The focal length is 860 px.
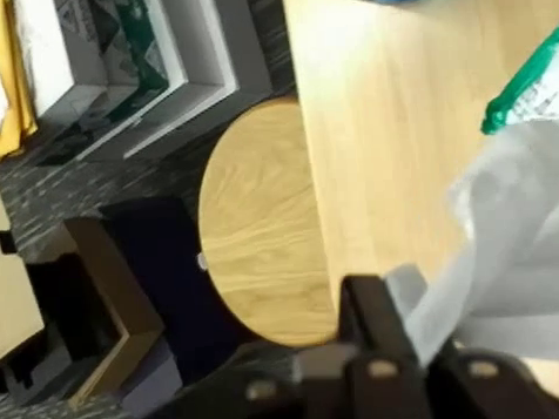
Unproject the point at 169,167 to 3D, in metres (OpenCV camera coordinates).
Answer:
(-0.305, -0.117, 2.377)

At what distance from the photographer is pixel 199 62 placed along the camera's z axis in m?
2.020

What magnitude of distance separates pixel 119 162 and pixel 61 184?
30.8 centimetres

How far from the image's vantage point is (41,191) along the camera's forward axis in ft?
9.240

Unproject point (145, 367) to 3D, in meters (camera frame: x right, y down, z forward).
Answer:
(-0.308, 0.362, 1.939)

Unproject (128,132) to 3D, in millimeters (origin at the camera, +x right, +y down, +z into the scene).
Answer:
(-375, -192, 2128)

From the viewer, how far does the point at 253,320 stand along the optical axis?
1.239m

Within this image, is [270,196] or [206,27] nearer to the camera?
[270,196]

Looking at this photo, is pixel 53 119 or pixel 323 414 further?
pixel 53 119

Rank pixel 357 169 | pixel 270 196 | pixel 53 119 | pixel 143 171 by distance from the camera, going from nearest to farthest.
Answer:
pixel 357 169
pixel 270 196
pixel 53 119
pixel 143 171

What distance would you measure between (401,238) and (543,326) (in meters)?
0.517

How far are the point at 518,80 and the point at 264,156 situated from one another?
0.666 m

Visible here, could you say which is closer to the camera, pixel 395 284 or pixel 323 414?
pixel 323 414

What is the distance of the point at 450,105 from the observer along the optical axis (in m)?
0.651

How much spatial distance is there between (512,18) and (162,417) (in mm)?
556

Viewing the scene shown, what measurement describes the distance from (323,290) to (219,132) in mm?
1165

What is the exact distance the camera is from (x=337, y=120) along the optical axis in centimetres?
72.3

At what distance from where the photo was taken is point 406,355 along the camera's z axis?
0.443ft

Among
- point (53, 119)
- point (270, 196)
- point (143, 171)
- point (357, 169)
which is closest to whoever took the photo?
point (357, 169)

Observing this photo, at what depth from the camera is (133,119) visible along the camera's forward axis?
2.045m

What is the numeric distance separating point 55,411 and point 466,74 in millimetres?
2540

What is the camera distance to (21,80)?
6.246 ft

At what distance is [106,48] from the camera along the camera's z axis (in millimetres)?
1893
